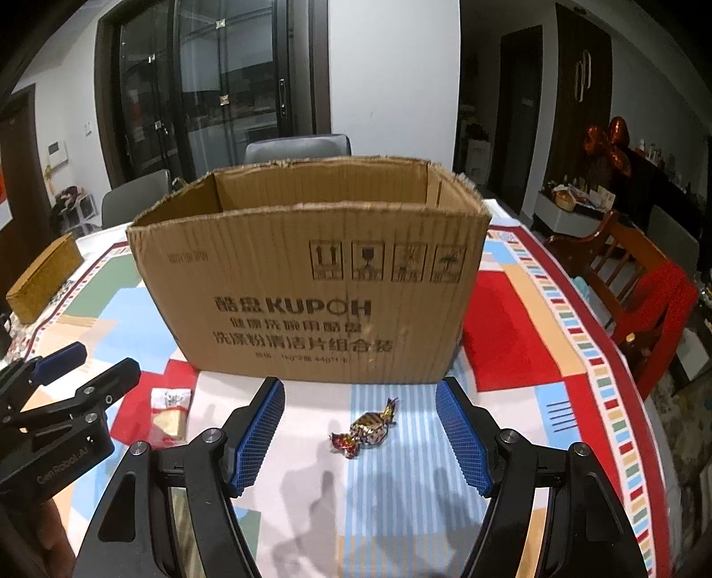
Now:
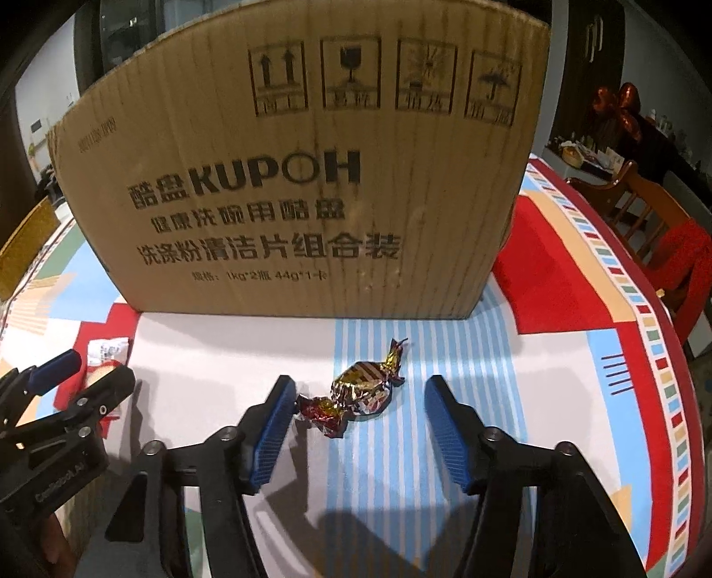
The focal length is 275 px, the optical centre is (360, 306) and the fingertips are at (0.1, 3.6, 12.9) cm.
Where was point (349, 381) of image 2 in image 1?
[362, 424]
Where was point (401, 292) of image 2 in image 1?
[394, 369]
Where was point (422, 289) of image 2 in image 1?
[407, 367]
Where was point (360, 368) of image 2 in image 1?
[368, 416]
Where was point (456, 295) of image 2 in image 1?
[430, 370]
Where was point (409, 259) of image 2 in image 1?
[398, 352]
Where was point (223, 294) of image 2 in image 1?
[275, 366]
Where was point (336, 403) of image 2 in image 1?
[353, 437]
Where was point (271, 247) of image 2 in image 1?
[315, 344]
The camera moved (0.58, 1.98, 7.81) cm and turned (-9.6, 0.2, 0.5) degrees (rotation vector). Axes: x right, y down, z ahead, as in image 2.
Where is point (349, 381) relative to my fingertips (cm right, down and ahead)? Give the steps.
In image 1: (362, 424)
Lens distortion: small
With the camera's turn undone = (362, 424) rotated by (9.6, -0.2, -0.5) degrees = (362, 373)
Parallax in x = 362 - 349 = 13 px
Pixels from centre = 362 - 360 = 2 px
Depth = (focal length · move right - pixels from centre · move ahead) / parallax = (275 · 0.58 - 2 · 7.81) / 13 = (159.5 - 15.62) / 13 = 143.88 / 13 = 11.1 cm
Right of the camera = (x - centre x) · depth / focal length = (349 - 360) · 11.1 / 275 = -0.4 cm
Down from the camera = (y - centre y) · depth / focal length = (381 - 306) · 11.1 / 275 = 3.0 cm
Offset = (right, down, depth) - fingertips = (-0.4, 3.0, 11.1) - (0.1, 3.6, 12.9) = (-0.5, -0.6, -1.8) cm
Between the fingers? yes
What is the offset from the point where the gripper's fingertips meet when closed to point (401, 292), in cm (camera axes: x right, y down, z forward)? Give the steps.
In image 1: (394, 369)
Lens distortion: small
With the camera's turn undone = (394, 369) rotated by (9.6, -0.2, -0.5) degrees = (393, 322)
Parallax in y = 322 - 292 = 30 px
Pixels from centre = 322 - 306 = 16 px
Depth = (focal length · move down - pixels from centre · move ahead) / parallax = (275 · 1.98 - 16 · 7.81) / 30 = (544.5 - 124.96) / 30 = 419.54 / 30 = 14.0 cm
Right of the camera = (x - centre x) · depth / focal length = (401 - 360) · 14.0 / 275 = 2.1 cm
Down from the camera = (y - centre y) · depth / focal length = (292 - 306) · 14.0 / 275 = -0.7 cm
Offset = (right, down, depth) - fingertips = (2.1, -0.7, 14.0) - (0.1, 3.6, 12.9) = (2.0, -4.3, 1.1) cm
Between the fingers? no
